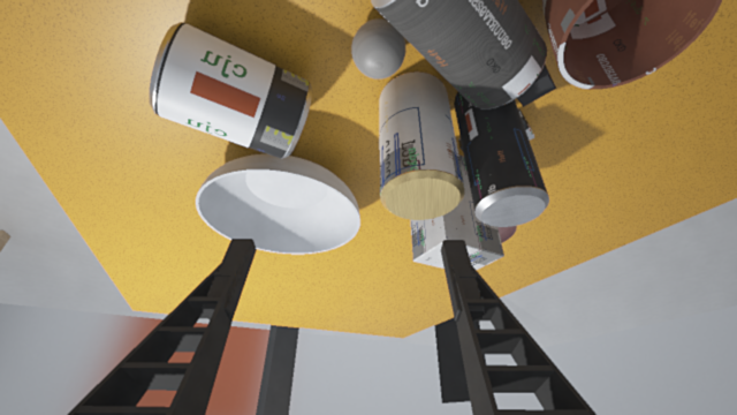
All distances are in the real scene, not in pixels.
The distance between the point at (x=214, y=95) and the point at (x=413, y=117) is 15 centimetres.
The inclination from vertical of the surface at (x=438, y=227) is 1 degree.
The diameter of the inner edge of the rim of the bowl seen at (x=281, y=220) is 19 centimetres.
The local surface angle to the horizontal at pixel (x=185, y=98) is 19 degrees.
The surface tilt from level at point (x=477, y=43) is 9 degrees.
